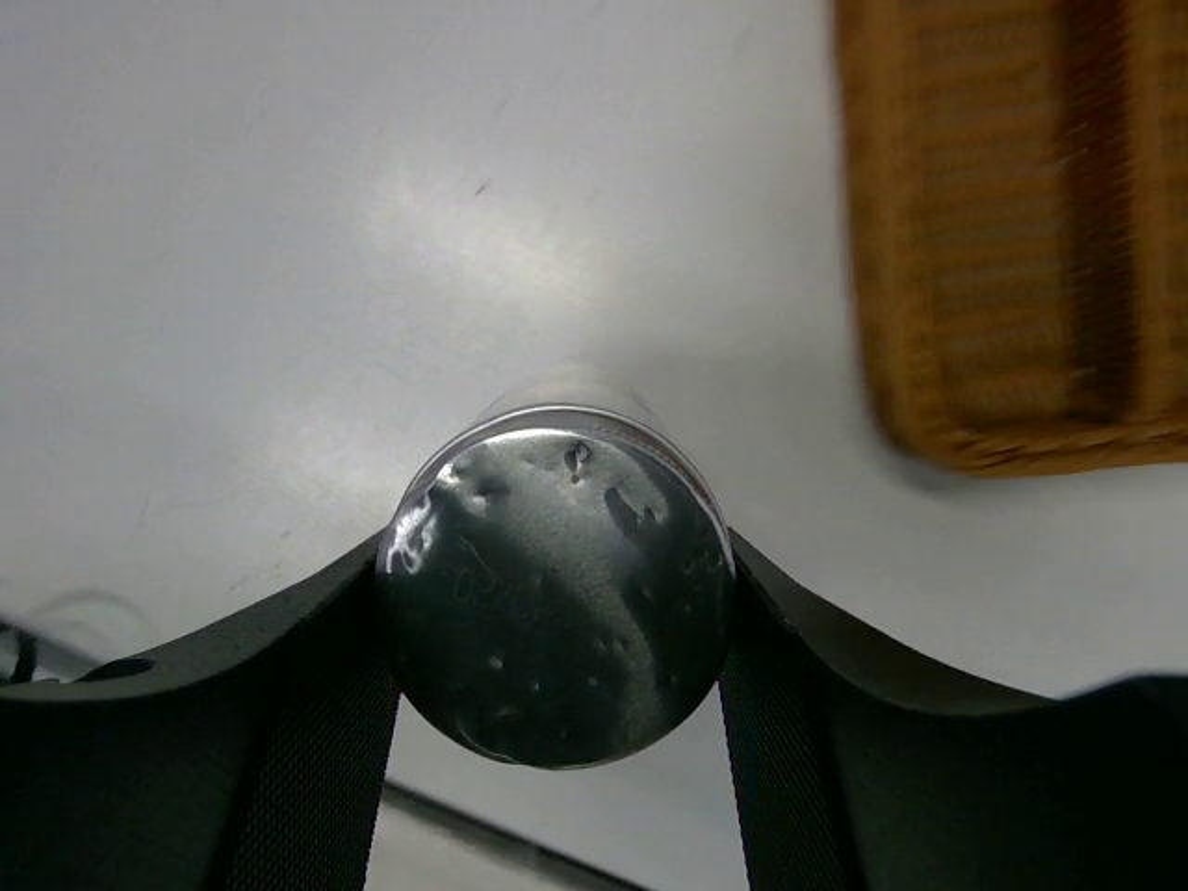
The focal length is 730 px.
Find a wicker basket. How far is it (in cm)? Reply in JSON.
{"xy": [1012, 223], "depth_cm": 32.1}
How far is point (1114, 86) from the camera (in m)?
0.28
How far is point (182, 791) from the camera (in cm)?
6.5
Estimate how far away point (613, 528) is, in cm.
10.9
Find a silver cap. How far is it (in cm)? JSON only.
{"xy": [559, 594], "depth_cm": 11.0}
